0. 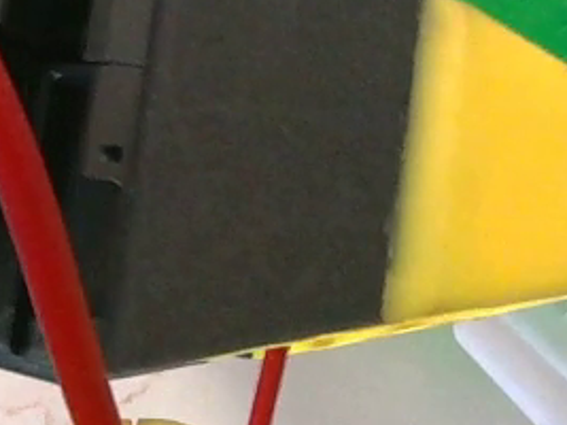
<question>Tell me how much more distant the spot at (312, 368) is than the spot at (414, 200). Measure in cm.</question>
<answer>Approximately 37.3 centimeters</answer>
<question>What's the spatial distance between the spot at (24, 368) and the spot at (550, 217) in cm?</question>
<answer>Approximately 6.7 centimeters</answer>
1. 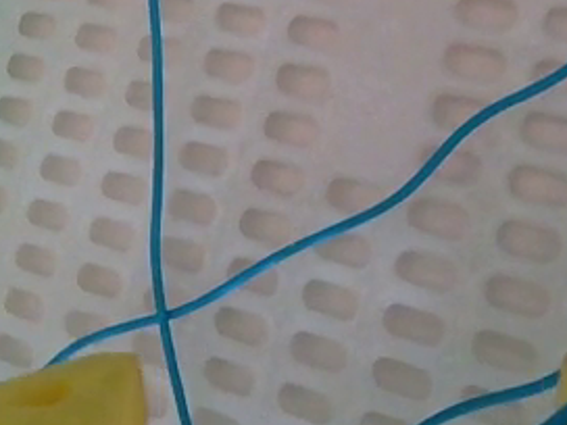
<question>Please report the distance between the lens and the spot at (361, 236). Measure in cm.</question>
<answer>Approximately 14.7 centimeters</answer>
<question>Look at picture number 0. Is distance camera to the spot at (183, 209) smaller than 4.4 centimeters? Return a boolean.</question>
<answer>False</answer>
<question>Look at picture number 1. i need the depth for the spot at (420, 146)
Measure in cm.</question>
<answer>Approximately 14.3 centimeters</answer>
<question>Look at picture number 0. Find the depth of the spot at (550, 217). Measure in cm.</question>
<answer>Approximately 9.6 centimeters</answer>
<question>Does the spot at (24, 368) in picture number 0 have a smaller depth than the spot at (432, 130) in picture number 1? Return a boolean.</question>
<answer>True</answer>
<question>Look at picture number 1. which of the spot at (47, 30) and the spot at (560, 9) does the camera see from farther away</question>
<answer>The spot at (47, 30)</answer>
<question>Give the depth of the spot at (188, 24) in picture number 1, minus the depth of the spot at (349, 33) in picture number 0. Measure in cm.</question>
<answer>7.0 centimeters</answer>
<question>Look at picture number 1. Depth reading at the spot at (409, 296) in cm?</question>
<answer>Approximately 14.4 centimeters</answer>
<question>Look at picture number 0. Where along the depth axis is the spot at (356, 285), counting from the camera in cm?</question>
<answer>Approximately 9.1 centimeters</answer>
